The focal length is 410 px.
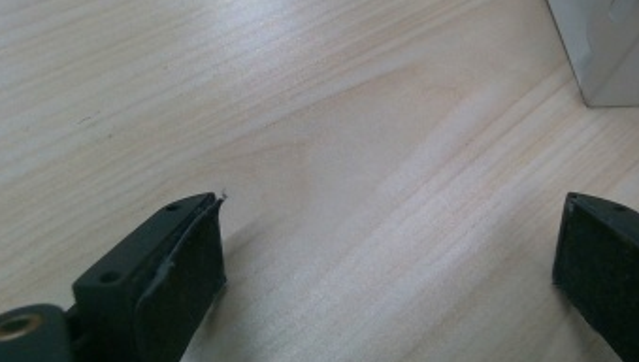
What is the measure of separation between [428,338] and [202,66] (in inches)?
4.69

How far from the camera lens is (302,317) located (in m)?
0.11

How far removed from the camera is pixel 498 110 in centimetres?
13.7

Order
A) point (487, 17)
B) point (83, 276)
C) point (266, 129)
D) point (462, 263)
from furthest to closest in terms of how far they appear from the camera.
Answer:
point (487, 17) > point (266, 129) > point (462, 263) > point (83, 276)

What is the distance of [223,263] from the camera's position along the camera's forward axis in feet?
0.36

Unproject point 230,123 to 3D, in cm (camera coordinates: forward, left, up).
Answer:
(14.0, 2.9, 1.9)

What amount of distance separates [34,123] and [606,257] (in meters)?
0.17

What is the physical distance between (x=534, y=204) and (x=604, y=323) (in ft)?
0.16

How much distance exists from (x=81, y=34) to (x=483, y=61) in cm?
15.2

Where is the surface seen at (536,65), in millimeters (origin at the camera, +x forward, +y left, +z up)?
(145, -80, 43)

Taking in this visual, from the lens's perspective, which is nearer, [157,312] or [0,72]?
[157,312]

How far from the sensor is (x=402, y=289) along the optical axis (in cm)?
11.1

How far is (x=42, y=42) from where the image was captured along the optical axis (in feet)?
0.53

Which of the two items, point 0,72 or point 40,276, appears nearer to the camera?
point 40,276

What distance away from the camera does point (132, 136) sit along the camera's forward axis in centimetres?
13.9

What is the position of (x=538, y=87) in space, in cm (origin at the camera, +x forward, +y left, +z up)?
(14.1, -7.8, 3.3)

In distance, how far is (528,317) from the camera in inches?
4.13

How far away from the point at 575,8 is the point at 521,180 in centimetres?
7.8

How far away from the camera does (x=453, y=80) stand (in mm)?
144

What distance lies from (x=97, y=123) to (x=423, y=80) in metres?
0.11

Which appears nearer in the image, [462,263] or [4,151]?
[462,263]

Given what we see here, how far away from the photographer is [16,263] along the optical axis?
0.12 m

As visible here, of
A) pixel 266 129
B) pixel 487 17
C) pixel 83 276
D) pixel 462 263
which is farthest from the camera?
pixel 487 17
